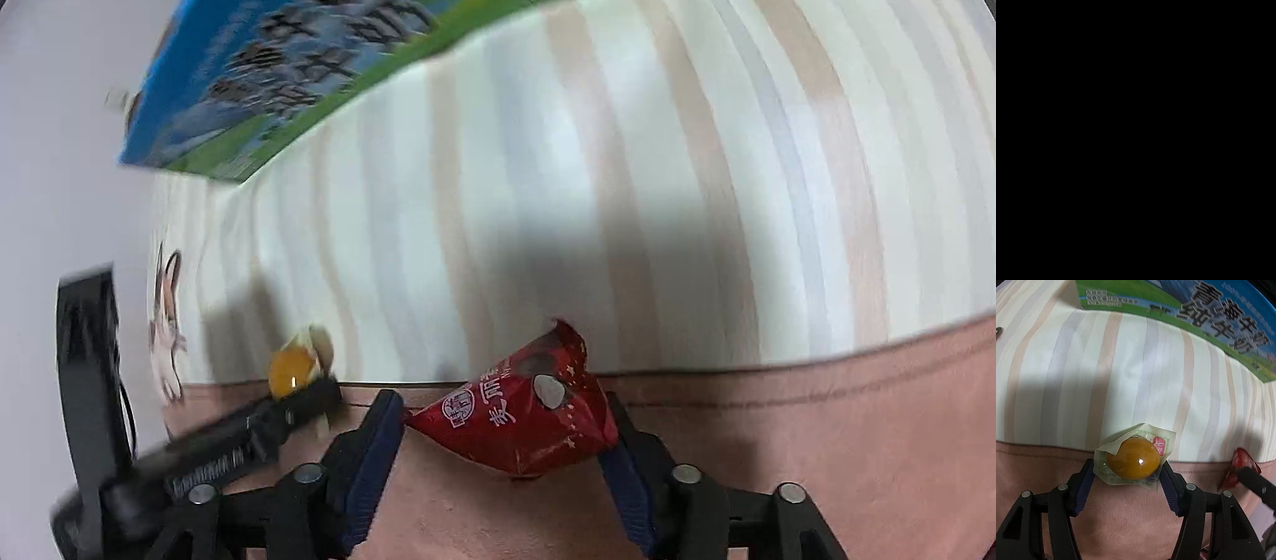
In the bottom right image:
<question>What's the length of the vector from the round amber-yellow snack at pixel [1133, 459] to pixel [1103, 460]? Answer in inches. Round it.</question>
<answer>1 inch</answer>
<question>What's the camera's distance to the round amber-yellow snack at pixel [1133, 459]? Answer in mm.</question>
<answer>93 millimeters</answer>
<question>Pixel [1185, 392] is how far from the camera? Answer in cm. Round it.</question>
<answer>12 centimeters</answer>
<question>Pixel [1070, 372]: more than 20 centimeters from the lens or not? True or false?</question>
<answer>false</answer>
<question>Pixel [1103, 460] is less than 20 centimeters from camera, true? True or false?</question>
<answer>true</answer>
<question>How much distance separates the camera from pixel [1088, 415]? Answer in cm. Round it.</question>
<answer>11 centimeters</answer>
